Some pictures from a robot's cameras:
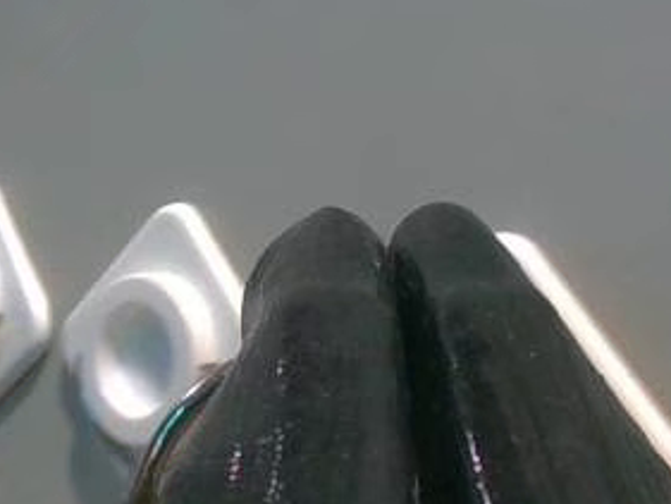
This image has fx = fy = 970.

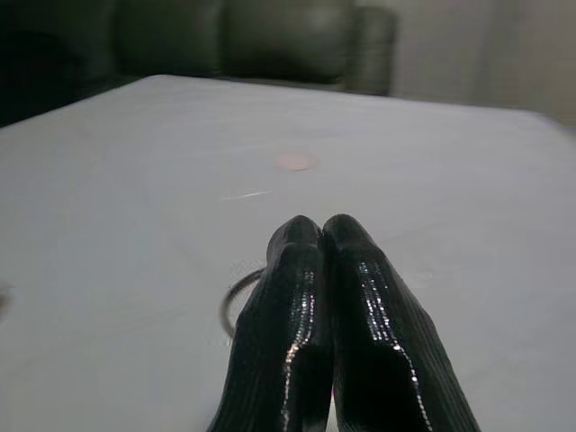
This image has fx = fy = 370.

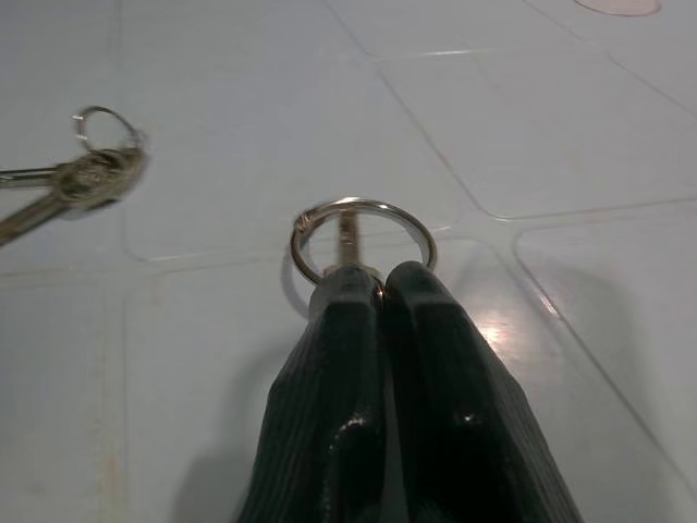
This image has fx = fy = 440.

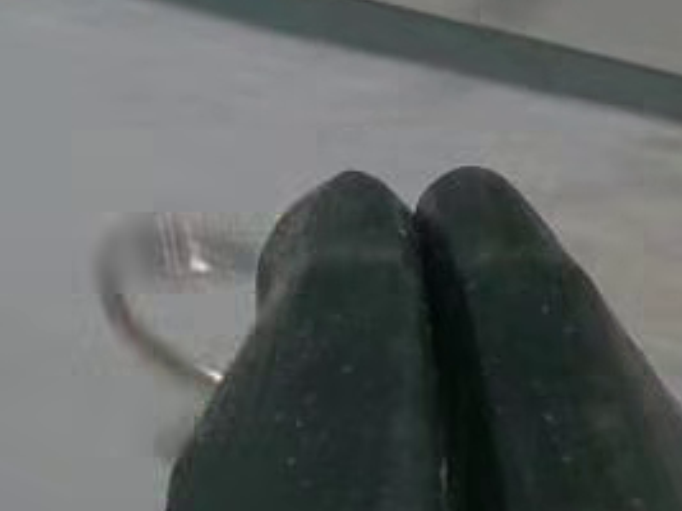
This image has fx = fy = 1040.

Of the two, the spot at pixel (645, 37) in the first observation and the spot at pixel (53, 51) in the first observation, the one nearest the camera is the spot at pixel (645, 37) in the first observation.
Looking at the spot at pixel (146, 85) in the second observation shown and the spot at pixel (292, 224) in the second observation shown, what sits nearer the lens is the spot at pixel (292, 224) in the second observation shown.
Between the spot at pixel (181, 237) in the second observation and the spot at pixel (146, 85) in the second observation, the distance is 793 mm.
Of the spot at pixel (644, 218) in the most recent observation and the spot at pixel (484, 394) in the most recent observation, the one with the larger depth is the spot at pixel (644, 218) in the most recent observation.
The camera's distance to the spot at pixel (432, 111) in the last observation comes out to 228 mm.
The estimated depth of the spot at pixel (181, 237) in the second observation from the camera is 267 mm.
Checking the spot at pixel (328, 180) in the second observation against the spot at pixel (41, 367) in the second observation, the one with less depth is the spot at pixel (41, 367) in the second observation.
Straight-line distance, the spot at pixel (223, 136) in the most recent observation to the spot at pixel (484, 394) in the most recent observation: 186 mm.
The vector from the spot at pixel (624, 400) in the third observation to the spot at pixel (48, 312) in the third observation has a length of 144 mm.
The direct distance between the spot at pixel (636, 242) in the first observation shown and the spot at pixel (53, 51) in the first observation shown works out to 132 mm.
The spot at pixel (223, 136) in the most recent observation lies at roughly 246 mm from the camera.
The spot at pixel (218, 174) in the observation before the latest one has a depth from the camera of 147 mm.
